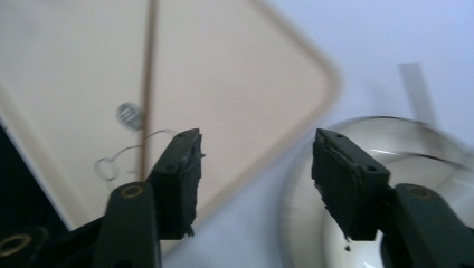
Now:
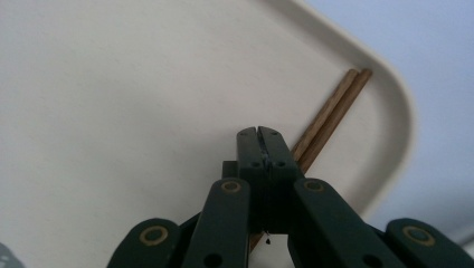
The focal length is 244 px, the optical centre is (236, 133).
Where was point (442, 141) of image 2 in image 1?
[354, 106]
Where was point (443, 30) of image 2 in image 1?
[359, 63]
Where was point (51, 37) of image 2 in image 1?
[184, 25]
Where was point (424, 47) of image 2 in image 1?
[350, 67]
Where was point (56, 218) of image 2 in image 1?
[164, 102]
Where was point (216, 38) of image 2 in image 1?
[260, 43]
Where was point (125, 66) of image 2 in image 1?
[216, 45]
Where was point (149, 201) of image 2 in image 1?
[213, 103]
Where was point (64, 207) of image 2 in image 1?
[169, 98]
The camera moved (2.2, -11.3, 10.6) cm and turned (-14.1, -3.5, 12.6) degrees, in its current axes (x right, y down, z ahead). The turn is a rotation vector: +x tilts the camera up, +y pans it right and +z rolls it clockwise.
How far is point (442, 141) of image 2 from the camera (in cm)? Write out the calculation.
In image 1: (354, 106)
Lens distortion: small
Without the rotation = (354, 106) rotated by (14.1, 3.5, -12.6) degrees = (366, 10)
Shift in y = 10 − 141 = -131 px
Pixels from centre = 10 − 133 = -123 px
Depth = (focal length × move down − pixels from centre × move ahead) ÷ shift = (244 × (-11.3) − (-123) × 10.6) ÷ (-131) = (-2757.2 − (-1303.8)) ÷ (-131) = -1453.4 ÷ (-131) = 11.1 cm
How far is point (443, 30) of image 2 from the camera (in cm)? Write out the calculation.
In image 1: (359, 63)
Lens distortion: small
Without the rotation = (359, 63) rotated by (14.1, 3.5, -12.6) degrees = (367, -45)
Shift in x = 367 − 443 = -76 px
Pixels from centre = 367 − 236 = 131 px
Depth = (focal length × move right − pixels from centre × move ahead) ÷ shift = (244 × 2.2 − 131 × 10.6) ÷ (-76) = (536.8 − 1388.6) ÷ (-76) = -851.8 ÷ (-76) = 11.2 cm
